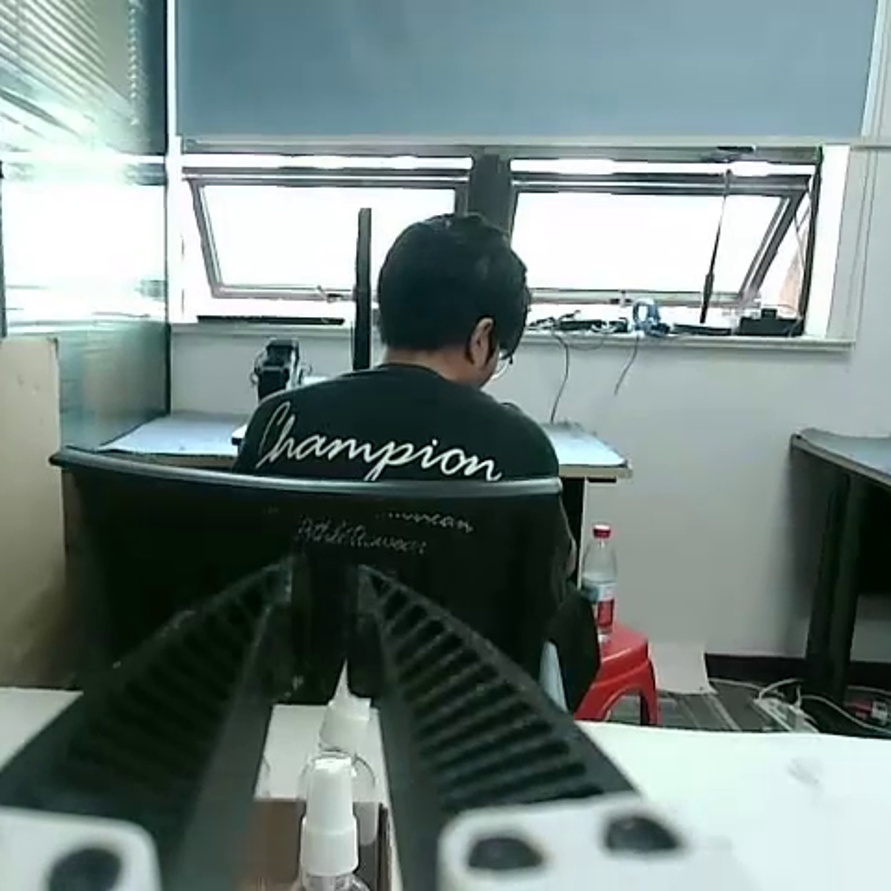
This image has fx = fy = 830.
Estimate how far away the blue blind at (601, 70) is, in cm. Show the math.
Real size ≈ 171.4 cm
Edges: (179, 70), (867, 70)
Size in pixels = 867 - 179 = 688 px
Depth = focal length * real size / size in pixels = 830 * 171.4 / 688 = 206.8 cm
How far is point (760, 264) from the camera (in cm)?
224.5
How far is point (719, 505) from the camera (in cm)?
226.1
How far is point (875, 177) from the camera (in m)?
2.103
